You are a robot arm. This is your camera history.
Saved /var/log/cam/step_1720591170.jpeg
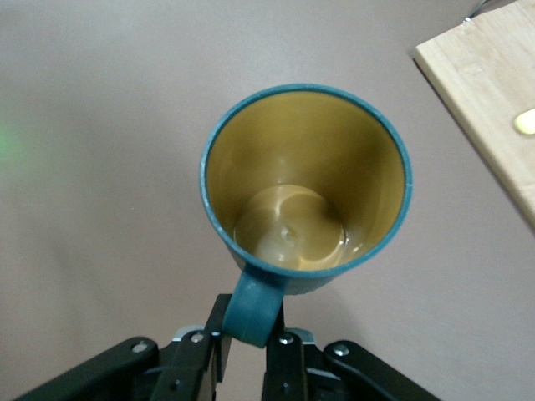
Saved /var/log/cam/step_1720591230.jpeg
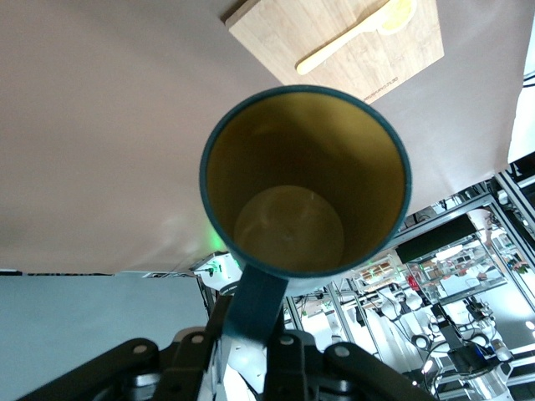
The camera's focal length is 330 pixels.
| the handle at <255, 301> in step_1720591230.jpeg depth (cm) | 11.8 |
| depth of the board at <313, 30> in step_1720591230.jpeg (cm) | 43.7 |
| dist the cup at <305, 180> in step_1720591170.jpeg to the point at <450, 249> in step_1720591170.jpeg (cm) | 21.2 |
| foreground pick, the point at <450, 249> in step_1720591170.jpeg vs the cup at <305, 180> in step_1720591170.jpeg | cup at <305, 180> in step_1720591170.jpeg |
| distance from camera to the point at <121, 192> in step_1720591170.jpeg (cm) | 38.5 |
